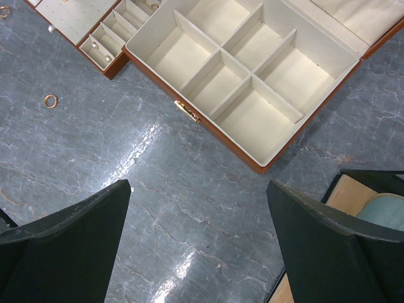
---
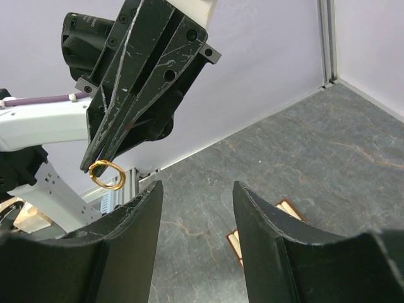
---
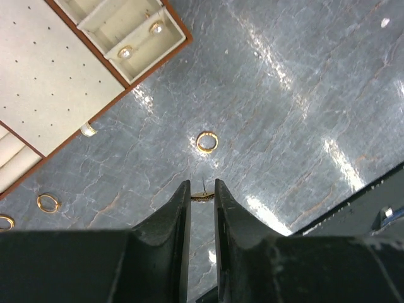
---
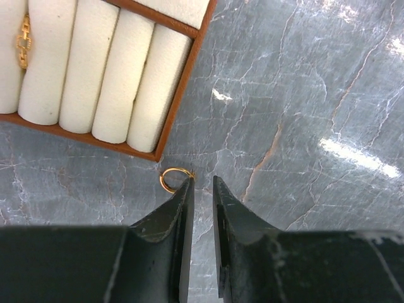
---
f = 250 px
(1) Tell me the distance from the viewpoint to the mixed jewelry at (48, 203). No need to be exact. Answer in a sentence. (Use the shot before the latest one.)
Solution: The camera sees the mixed jewelry at (48, 203) at a depth of 10 inches.
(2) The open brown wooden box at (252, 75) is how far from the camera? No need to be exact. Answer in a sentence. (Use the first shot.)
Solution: The open brown wooden box at (252, 75) sits 12 inches from the camera.
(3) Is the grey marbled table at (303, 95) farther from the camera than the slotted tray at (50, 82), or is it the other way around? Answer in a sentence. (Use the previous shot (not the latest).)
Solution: Of the two, the grey marbled table at (303, 95) and the slotted tray at (50, 82), the farther is the grey marbled table.
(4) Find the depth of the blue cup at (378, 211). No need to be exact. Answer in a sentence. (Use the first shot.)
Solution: The camera sees the blue cup at (378, 211) at a depth of 11 inches.
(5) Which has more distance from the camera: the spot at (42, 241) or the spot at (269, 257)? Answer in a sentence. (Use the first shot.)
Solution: For the spot at (269, 257) versus the spot at (42, 241), the deeper object is the spot at (269, 257).
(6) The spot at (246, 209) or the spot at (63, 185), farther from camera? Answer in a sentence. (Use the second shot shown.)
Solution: Depth comparison of the spot at (246, 209) and the spot at (63, 185): the farther is the spot at (63, 185).
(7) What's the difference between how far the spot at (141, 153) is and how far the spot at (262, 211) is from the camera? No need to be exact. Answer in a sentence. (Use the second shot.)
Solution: Depth-wise, the spot at (141, 153) exceeds the spot at (262, 211) by 29 inches.
